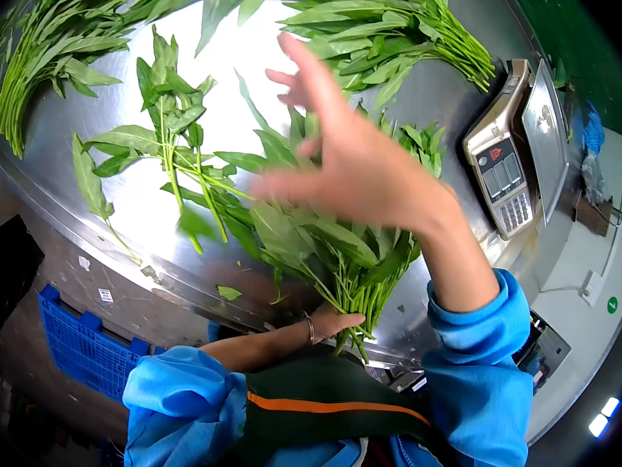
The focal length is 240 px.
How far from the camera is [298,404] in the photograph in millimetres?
178

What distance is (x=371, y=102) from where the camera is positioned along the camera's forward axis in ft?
1.007

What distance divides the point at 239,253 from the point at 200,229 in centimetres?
17.6

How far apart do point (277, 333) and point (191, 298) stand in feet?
0.508

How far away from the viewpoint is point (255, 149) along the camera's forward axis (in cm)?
29.2

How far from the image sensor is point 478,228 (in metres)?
0.480

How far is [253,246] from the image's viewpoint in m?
0.347

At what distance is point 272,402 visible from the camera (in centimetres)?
17.6

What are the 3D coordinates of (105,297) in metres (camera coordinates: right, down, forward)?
(-1.348, 0.435, 1.107)

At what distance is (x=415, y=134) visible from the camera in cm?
32.8

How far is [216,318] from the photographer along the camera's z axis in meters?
0.360

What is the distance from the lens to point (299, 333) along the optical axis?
353 millimetres

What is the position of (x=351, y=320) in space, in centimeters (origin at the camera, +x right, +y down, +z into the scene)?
(6.9, 14.6, 38.0)

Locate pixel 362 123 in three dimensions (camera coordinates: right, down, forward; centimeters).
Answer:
(3.0, -6.3, 12.6)
